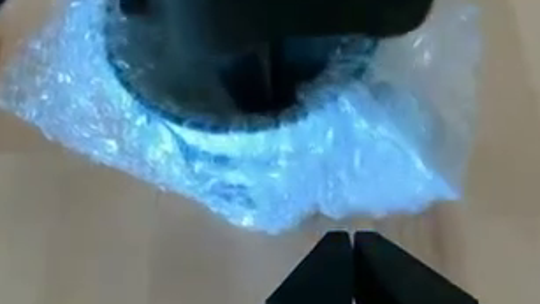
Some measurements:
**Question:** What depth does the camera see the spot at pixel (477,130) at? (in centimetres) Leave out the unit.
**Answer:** 27.3

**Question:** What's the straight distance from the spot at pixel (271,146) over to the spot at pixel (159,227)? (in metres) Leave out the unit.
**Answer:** 0.105

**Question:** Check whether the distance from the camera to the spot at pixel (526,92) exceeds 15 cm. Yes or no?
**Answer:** Yes.

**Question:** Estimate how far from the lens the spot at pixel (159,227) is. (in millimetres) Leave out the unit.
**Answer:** 261

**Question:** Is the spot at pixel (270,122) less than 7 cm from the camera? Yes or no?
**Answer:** No.

